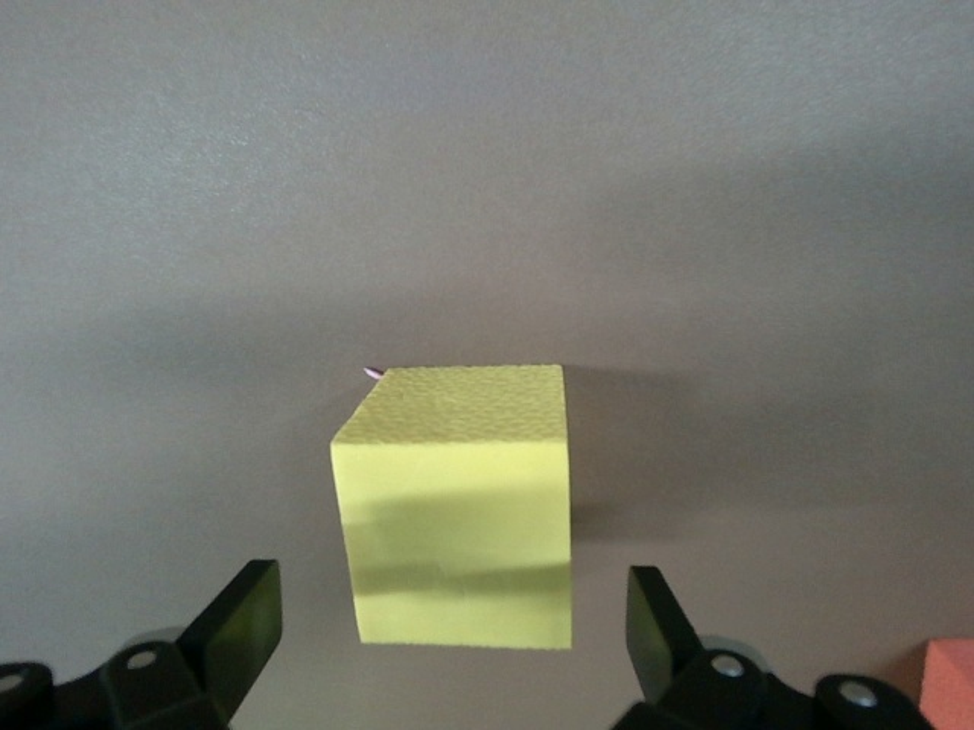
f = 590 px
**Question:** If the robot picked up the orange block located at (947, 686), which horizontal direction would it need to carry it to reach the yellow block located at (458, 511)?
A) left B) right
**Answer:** A) left

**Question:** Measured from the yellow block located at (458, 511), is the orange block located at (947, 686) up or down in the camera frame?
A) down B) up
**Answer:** A) down

